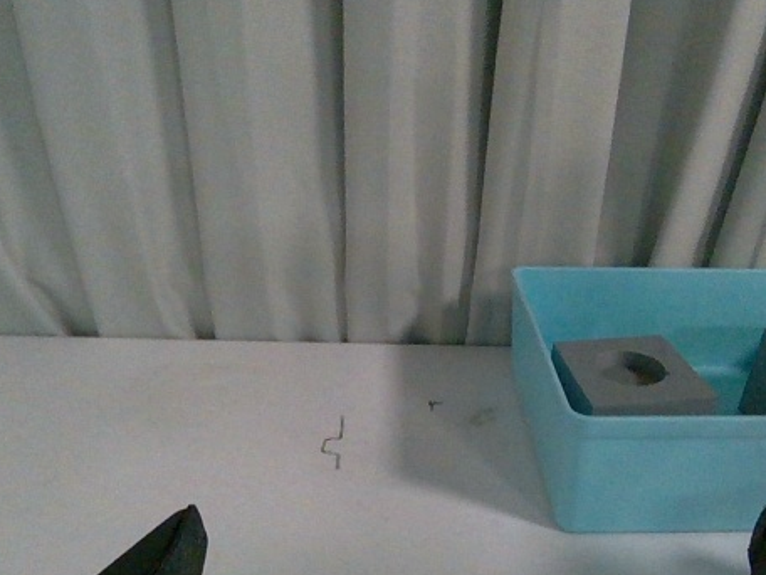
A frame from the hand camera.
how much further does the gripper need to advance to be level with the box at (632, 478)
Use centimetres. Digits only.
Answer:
26.1
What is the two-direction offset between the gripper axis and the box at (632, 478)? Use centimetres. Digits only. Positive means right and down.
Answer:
13.9, 20.3
